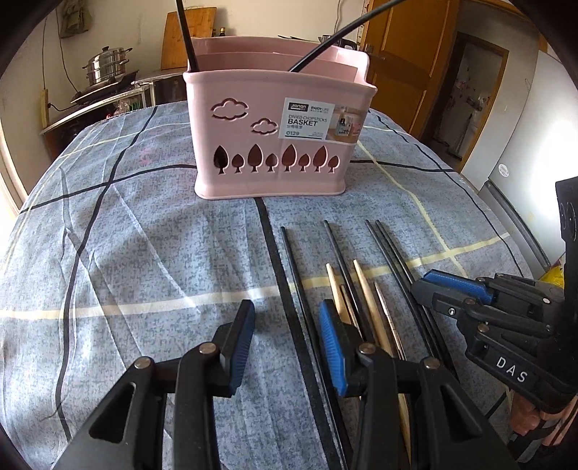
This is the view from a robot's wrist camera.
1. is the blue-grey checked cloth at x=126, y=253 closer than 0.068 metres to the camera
nope
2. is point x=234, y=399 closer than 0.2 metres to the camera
yep
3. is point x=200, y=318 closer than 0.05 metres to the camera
nope
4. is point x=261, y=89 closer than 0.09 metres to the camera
nope
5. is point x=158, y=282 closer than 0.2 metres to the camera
yep
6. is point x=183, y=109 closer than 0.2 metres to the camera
nope
